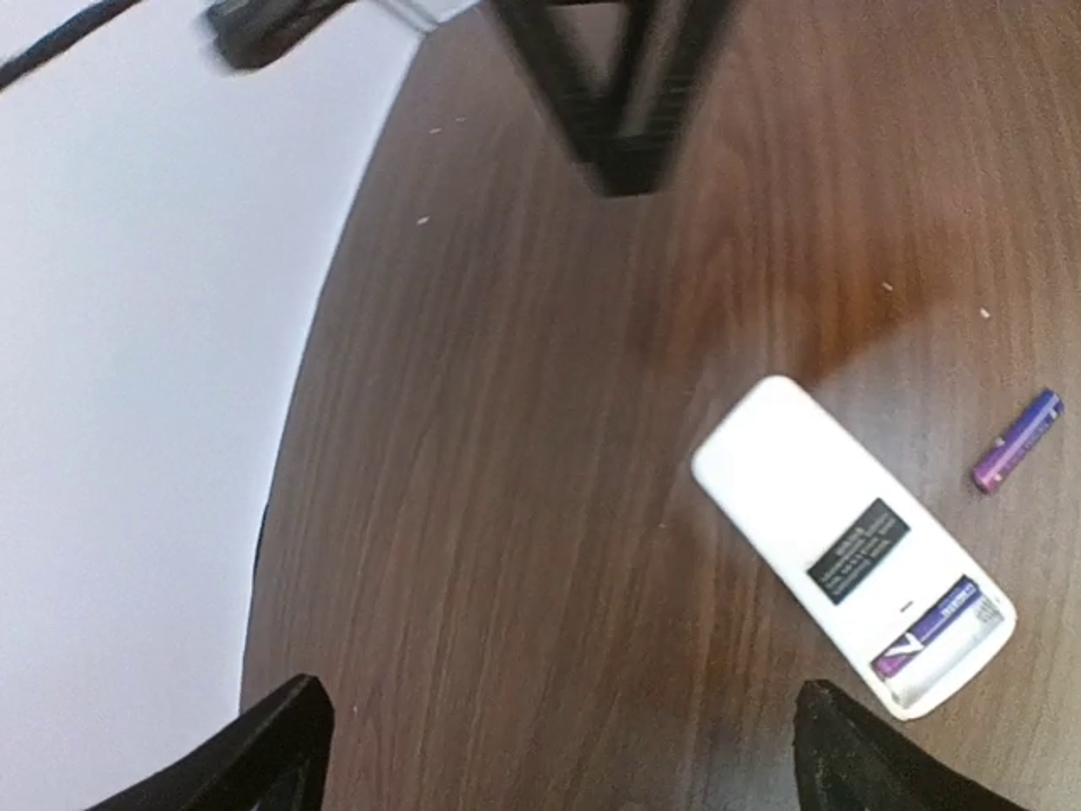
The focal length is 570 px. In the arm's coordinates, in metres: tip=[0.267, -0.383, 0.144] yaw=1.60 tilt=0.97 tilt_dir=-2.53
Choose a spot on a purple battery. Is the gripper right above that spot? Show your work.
Purple battery: pixel (1031, 426)
Going straight down, the gripper lands at: (786, 652)
Offset right in the picture ≈ 0.103 m
Offset up in the picture ≈ 0.067 m
Picture right, in the arm's axes = (cos(yaw), sin(yaw)) = (cos(1.60), sin(1.60)) = (-0.029, 1.000)
Picture up, in the arm's axes = (-sin(yaw), cos(yaw)) = (-1.000, -0.029)
Move = offset right * picture right + offset up * picture up = 0.103 * (-0.029, 1.000) + 0.067 * (-1.000, -0.029) = (-0.070, 0.101) m
New position = tip + move = (0.267, -0.383) + (-0.070, 0.101) = (0.197, -0.282) m
Length of the move = sqrt((-0.070)^2 + 0.101^2) = 0.123 m
Lined up (within 0.02 m)? 0.123 >= 0.02, so no
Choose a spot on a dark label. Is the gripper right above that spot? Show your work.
Dark label: pixel (880, 527)
Going straight down, the gripper lands at: (786, 652)
Offset right in the picture ≈ 0.042 m
Offset up in the picture ≈ 0.042 m
Picture right, in the arm's axes = (cos(yaw), sin(yaw)) = (cos(1.60), sin(1.60)) = (-0.029, 1.000)
Picture up, in the arm's axes = (-sin(yaw), cos(yaw)) = (-1.000, -0.029)
Move = offset right * picture right + offset up * picture up = 0.042 * (-0.029, 1.000) + 0.042 * (-1.000, -0.029) = (-0.043, 0.041) m
New position = tip + move = (0.267, -0.383) + (-0.043, 0.041) = (0.224, -0.342) m
Length of the move = sqrt((-0.043)^2 + 0.041^2) = 0.059 m
Lined up (within 0.02 m)? 0.059 >= 0.02, so no
